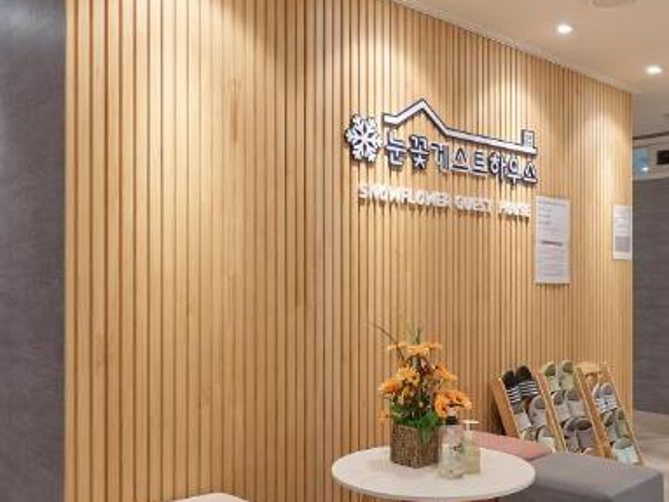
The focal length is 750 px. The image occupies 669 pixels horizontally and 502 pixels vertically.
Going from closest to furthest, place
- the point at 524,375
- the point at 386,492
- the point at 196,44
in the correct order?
1. the point at 386,492
2. the point at 196,44
3. the point at 524,375

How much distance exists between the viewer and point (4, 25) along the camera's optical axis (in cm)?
379

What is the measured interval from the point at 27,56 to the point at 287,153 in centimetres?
123

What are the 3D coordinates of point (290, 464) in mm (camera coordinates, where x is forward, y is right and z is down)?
(3797, -209, 1093)

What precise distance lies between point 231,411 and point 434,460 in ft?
3.27

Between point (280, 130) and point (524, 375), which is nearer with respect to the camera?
point (280, 130)

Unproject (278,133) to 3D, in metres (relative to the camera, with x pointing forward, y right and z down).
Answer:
(3.81, -0.26, -0.57)

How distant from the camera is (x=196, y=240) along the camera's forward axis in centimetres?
347

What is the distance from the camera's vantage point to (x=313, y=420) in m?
3.91

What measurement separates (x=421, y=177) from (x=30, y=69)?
2.17m

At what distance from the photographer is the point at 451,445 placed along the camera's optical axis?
121 inches

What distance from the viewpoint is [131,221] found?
3.26 m

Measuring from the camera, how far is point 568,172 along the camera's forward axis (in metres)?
5.65

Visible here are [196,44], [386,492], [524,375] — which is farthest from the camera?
[524,375]

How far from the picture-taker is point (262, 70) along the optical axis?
148 inches

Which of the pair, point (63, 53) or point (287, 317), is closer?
point (63, 53)

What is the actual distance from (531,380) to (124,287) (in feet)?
10.1

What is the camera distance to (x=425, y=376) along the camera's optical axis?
323cm

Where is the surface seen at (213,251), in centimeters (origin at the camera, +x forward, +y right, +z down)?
(353, -54, 1)

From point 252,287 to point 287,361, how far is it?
433 millimetres

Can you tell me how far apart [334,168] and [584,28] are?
2.14 metres

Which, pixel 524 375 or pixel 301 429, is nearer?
pixel 301 429

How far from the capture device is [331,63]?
13.4ft
